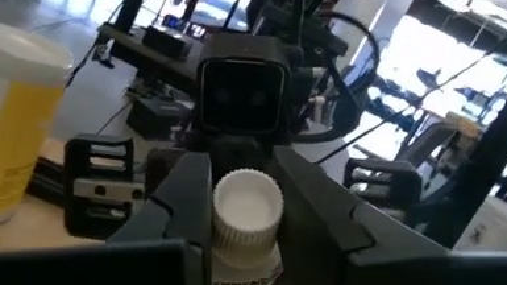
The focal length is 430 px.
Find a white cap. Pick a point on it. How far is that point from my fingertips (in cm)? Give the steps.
Where the fingertips would meet: at (243, 162), depth ≈ 11.0 cm
White cap: at (248, 194), depth ≈ 8.8 cm
Forward = object depth - fingertip depth = 8.8 - 11.0 = -2.2 cm
Right of the fingertips ≈ -0.1 cm
Down from the fingertips ≈ 0.3 cm
Straight-line distance = √(forward² + right² + down²) = √((-2.2)² + (-0.1)² + 0.3²) = 2.2 cm
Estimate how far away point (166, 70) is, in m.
1.086
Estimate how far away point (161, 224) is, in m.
0.067
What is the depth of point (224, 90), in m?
0.230
